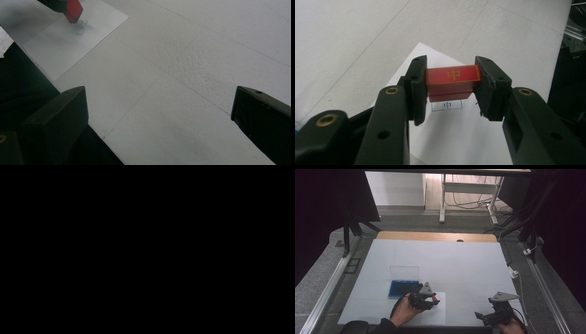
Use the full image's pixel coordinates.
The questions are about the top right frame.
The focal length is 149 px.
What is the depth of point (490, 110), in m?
0.087
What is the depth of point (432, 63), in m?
0.163
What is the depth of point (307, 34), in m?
0.170
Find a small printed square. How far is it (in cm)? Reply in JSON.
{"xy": [447, 104], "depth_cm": 14.6}
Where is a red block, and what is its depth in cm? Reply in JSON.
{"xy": [453, 82], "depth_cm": 9.6}
